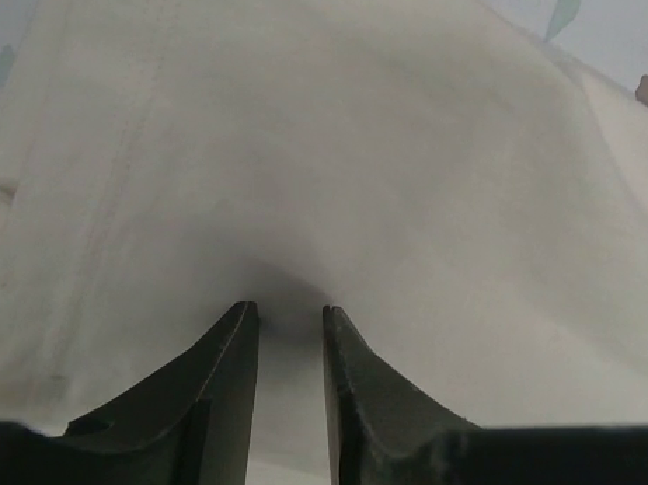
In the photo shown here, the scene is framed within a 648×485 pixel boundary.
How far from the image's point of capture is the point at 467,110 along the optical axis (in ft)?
0.47

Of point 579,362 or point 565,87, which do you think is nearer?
point 565,87

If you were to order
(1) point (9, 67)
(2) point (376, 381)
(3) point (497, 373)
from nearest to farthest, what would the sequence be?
(2) point (376, 381), (1) point (9, 67), (3) point (497, 373)

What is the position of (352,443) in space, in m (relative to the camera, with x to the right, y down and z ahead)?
(0.003, 0.024, 0.066)

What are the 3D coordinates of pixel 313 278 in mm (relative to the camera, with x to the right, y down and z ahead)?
(-3, 10, 153)

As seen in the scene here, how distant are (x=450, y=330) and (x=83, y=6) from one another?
0.13m

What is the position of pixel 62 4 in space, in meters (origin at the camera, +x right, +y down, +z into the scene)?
(-0.060, -0.054, 0.122)

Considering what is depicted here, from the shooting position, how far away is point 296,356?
0.16 m

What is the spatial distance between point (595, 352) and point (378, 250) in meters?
0.08

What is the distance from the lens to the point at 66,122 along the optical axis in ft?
0.43

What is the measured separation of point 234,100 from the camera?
5.27 inches

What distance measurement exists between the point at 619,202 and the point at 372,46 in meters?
0.08

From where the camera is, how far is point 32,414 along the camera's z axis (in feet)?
0.49

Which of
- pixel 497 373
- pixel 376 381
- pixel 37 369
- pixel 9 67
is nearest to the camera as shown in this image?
pixel 376 381

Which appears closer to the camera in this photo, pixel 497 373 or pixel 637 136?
pixel 637 136

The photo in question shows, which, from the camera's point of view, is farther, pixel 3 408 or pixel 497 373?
pixel 497 373

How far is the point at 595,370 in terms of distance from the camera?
17.8cm

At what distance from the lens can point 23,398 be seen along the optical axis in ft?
0.49

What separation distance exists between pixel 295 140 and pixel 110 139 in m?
0.05

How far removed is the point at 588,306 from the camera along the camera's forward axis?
16.9 centimetres

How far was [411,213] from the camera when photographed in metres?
0.15

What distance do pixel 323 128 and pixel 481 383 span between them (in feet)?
0.31

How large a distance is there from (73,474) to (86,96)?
108 millimetres
